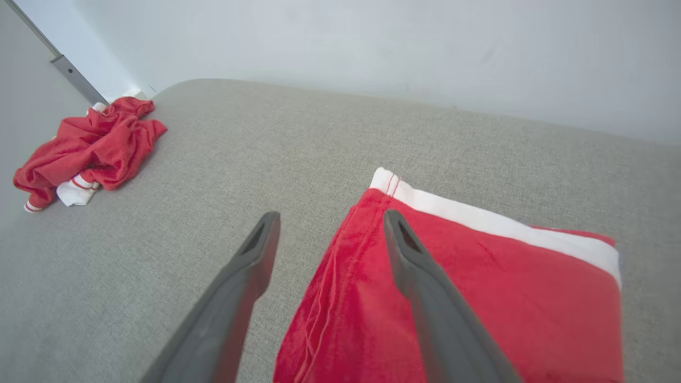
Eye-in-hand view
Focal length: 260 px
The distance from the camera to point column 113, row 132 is 30.6 cm.
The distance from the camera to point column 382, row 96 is 49.8 cm.
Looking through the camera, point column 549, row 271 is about 12.8 cm away.
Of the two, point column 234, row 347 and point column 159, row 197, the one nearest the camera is point column 234, row 347.
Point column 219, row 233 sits 24.1 cm from the camera.
